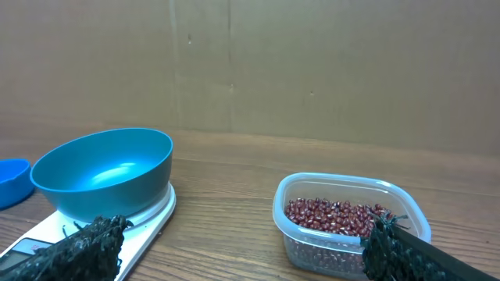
Which side edge of the frame is the scale at 44,235 closest to: left or right? Answer in JSON.
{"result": "left"}

Is the bowl at 101,176 closest to the right or left edge of the photo? Answer in JSON.
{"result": "left"}

Dragging the scale at 44,235 to the left in the image: away from the centre or toward the centre? Answer in JSON.
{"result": "away from the centre"}

